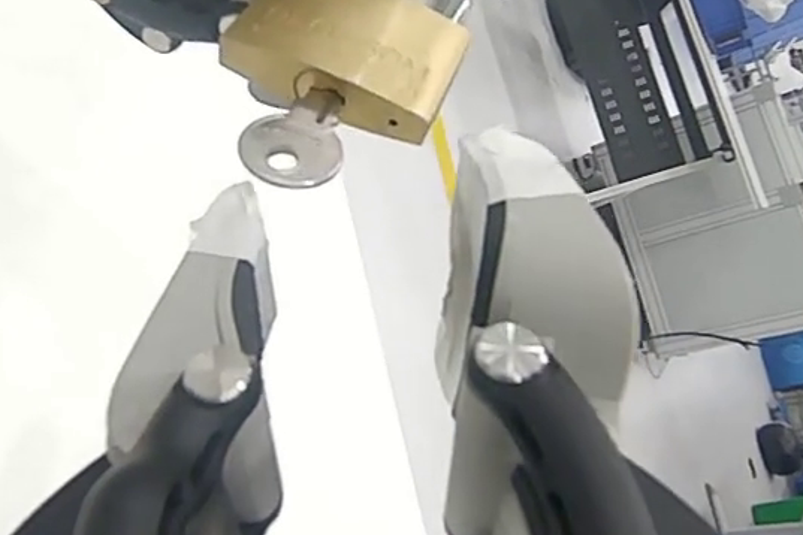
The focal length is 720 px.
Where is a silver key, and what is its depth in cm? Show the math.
Position in the image: (286, 151)
Endpoints: (238, 141), (338, 138)
Size in pixels = √((338 − 238)² + (141 − 138)²) = 100 px
Actual size ≈ 2.2 cm
Depth = focal length × actual size ÷ size in pixels = 720 × 2.2 ÷ 100 = 15.8 cm
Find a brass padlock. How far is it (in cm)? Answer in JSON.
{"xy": [349, 57], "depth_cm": 15.1}
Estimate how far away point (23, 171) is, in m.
0.35
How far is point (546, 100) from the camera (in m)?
3.24
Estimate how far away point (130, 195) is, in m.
0.40
